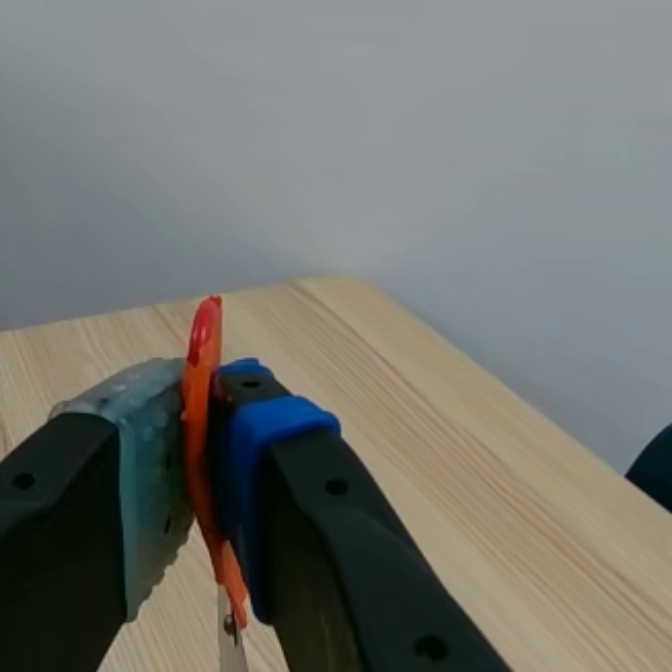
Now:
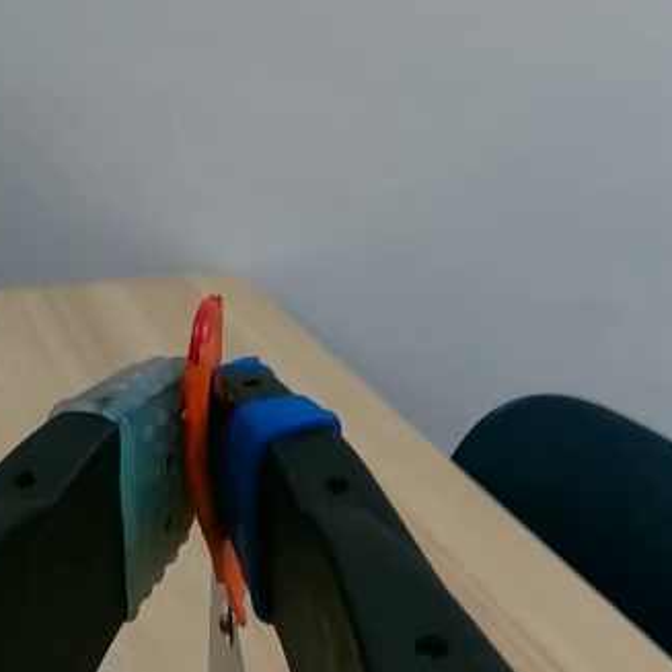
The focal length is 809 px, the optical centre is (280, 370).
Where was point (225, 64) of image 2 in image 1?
[331, 50]
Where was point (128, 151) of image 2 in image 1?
[230, 152]
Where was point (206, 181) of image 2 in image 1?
[316, 179]
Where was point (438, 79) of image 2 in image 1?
[572, 43]
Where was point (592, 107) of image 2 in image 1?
out of view
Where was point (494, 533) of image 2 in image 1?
out of view
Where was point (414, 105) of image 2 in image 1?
[544, 76]
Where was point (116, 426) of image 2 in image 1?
on the gripper
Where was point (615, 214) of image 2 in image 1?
out of view
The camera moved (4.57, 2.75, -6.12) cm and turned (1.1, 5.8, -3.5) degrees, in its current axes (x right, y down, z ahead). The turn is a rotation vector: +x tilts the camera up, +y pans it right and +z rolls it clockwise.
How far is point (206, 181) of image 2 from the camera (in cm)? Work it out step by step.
Match in image 1: (316, 179)
Lens distortion: small
With the camera's turn undone = (316, 179) rotated by (-1.1, -5.8, 3.5) degrees = (245, 195)
Disparity in x = 245 - 206 = 39 px
Pixels from centre = 245 - 280 = -35 px
Depth = (focal length * move right - pixels from centre * move ahead) / disparity = (809 * 4.57 - (-35) * (-6.12)) / 39 = (3697.13 - 214.2) / 39 = 3482.93 / 39 = 89.3 cm
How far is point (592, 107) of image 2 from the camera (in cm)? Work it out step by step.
Match in image 1: out of view, so can't triangulate
Estimated depth ~ 79.6 cm
